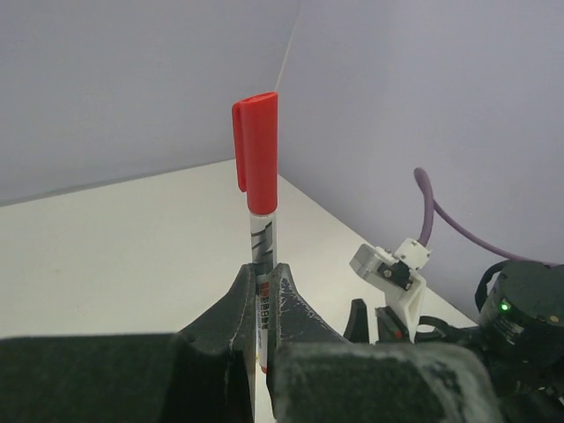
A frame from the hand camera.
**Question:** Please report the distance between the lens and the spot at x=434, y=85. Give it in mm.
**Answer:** 669 mm

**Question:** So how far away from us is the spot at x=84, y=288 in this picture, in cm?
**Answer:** 47.7 cm

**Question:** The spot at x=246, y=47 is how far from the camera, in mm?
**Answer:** 770 mm

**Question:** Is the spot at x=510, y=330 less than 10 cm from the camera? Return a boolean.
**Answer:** False

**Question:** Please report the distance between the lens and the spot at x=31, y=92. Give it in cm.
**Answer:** 52.3 cm

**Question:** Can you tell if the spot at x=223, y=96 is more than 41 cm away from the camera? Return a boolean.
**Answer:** True

